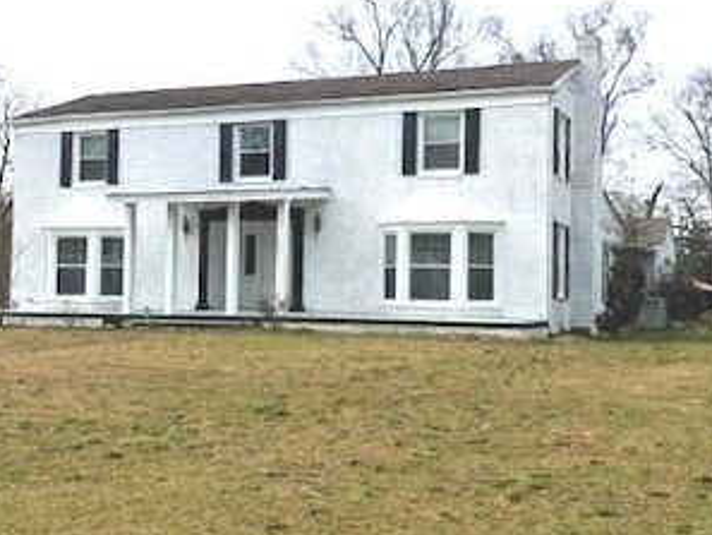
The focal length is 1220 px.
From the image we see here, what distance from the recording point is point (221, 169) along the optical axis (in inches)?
1040

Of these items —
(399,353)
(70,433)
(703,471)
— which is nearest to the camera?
(703,471)

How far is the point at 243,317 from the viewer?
24109mm

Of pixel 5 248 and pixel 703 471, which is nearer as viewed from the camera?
pixel 703 471

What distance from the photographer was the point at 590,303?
85.4 ft

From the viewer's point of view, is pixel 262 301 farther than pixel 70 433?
Yes

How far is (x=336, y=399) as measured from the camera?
12.3 m

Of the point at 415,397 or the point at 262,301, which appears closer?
the point at 415,397

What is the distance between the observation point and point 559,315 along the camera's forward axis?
24634 millimetres

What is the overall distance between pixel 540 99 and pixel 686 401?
11900 millimetres

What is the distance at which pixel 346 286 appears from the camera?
25110 millimetres

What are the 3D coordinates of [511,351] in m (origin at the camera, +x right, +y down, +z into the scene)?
(2.38, 1.28, 18.76)

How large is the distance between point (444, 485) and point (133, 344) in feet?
39.2

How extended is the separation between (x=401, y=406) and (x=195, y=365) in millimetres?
4389

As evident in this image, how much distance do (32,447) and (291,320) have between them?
1397cm

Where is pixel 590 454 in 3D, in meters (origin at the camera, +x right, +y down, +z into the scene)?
(1.75, 1.39, 9.14)

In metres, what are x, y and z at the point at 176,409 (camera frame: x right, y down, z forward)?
(-1.69, 1.33, 11.45)

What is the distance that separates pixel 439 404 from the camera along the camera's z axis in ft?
39.4

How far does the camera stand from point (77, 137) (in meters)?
27.9

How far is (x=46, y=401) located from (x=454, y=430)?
415 cm

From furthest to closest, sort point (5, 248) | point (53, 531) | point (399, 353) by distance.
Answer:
point (5, 248)
point (399, 353)
point (53, 531)

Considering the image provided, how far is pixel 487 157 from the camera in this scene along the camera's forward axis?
23875mm

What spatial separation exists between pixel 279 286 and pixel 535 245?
526cm
